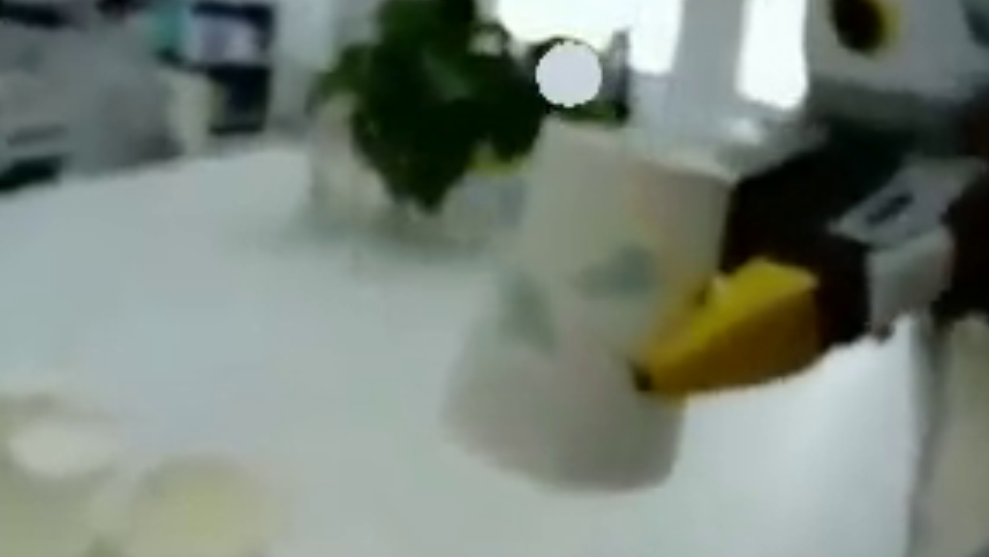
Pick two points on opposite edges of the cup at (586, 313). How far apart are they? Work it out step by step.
Physical size ≈ 9.1 cm
Edges: (549, 482), (626, 134)
Size in the image = sqrt((626 - 549)^2 + (482 - 134)^2) = 356 px
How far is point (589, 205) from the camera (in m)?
0.173
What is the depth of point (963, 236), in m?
0.170
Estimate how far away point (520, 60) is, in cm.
78.4
